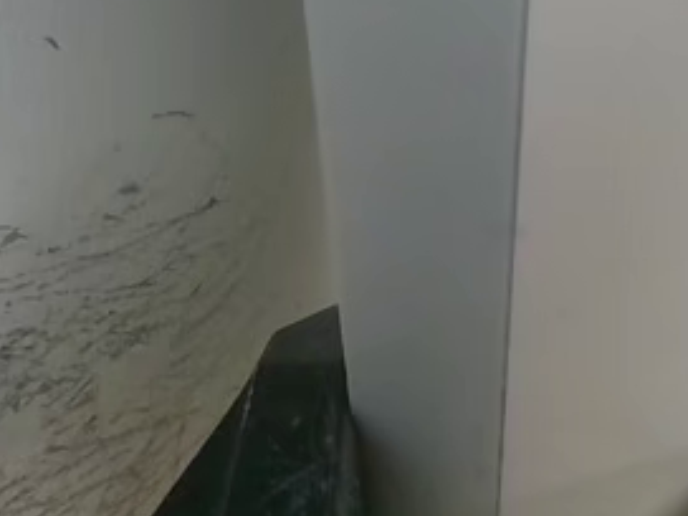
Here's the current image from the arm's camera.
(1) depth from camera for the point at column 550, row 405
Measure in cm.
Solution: 6.3 cm
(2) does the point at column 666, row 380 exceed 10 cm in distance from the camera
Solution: no
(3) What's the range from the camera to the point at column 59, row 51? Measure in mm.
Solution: 87 mm
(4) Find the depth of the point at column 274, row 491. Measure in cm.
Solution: 6.5 cm
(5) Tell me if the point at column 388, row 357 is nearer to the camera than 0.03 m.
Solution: no
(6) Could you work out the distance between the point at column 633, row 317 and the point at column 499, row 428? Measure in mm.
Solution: 12 mm
